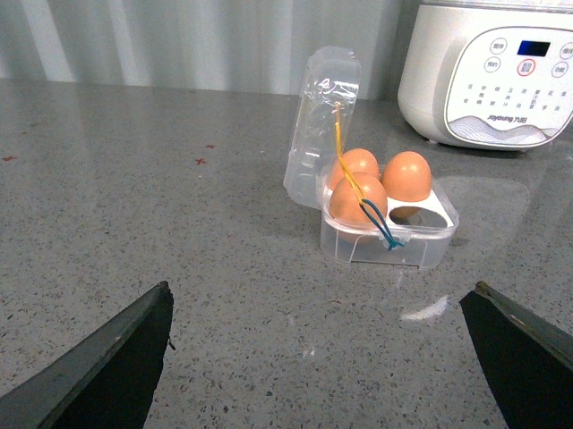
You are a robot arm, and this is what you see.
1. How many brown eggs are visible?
Three eggs
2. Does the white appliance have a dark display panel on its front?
Yes, the white appliance has a dark display panel on its front.
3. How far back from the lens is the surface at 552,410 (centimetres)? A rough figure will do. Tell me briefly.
7 cm, roughly.
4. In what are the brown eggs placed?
The brown eggs are in an open, clear plastic carton.
